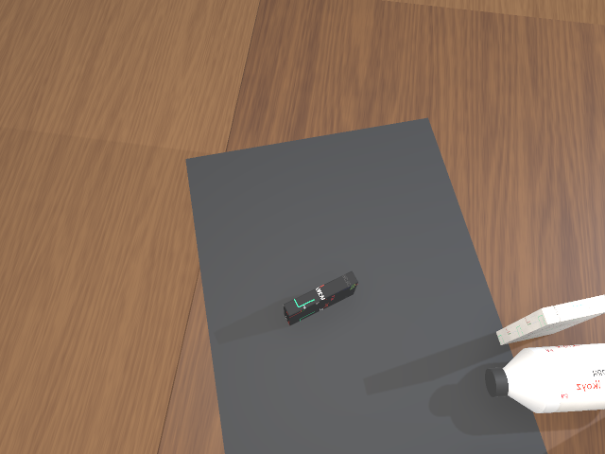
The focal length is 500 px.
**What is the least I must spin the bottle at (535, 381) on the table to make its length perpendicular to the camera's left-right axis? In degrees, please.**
85

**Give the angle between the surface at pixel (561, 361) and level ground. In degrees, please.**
25

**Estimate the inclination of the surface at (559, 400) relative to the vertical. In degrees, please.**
46

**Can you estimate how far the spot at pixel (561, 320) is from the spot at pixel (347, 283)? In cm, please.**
21.4

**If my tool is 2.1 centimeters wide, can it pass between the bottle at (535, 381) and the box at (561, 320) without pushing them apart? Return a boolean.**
false

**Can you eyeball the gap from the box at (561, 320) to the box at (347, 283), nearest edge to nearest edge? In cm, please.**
17.3

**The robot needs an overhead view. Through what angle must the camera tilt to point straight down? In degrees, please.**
23

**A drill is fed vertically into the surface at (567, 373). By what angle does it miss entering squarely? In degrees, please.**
4

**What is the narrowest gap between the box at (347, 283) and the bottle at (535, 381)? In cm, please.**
16.6

